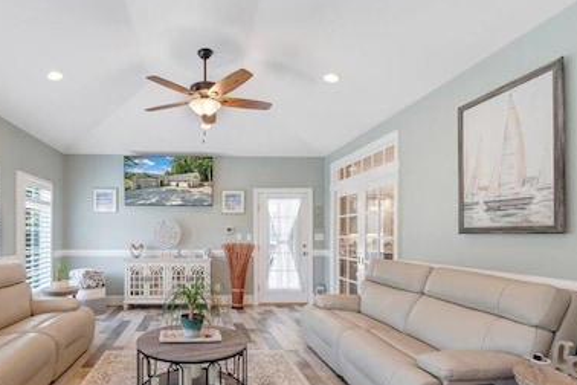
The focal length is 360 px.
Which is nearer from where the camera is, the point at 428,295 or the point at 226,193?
the point at 428,295

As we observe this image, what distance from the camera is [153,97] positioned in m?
4.78

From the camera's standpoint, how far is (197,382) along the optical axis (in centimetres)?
294

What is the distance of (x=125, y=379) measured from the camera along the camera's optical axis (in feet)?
9.18

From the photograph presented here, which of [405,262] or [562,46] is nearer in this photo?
[562,46]

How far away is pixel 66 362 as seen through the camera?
2.77 metres

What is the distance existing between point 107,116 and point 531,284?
5087 millimetres

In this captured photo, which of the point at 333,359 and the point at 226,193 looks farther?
the point at 226,193

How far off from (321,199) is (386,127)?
2139mm

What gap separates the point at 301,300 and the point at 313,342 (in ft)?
8.86

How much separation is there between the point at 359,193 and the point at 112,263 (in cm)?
419

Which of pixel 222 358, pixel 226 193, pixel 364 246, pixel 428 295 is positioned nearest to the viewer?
pixel 222 358

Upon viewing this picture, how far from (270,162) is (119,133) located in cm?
263

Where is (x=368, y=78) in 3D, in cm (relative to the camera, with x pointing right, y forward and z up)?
(74, 416, 113)

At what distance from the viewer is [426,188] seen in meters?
4.08

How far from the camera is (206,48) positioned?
12.3 ft

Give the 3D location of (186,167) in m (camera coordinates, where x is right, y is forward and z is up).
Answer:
(-1.81, 6.18, 0.43)

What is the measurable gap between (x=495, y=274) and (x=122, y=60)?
3.94m

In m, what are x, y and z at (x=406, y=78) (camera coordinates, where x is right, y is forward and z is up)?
(1.06, 4.01, 1.06)

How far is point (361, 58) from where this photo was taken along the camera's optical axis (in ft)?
12.6

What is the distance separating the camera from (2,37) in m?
2.74

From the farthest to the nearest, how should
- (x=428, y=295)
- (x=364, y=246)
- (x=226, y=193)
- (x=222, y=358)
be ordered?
(x=226, y=193), (x=364, y=246), (x=428, y=295), (x=222, y=358)

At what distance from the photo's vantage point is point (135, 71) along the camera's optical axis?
408cm
